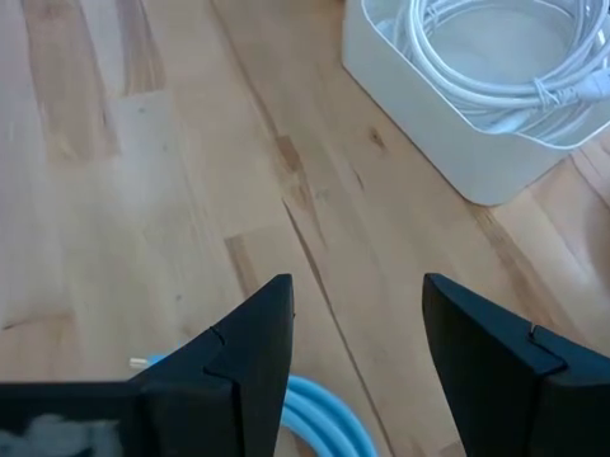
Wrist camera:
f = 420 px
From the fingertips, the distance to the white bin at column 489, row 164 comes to 182 millimeters.
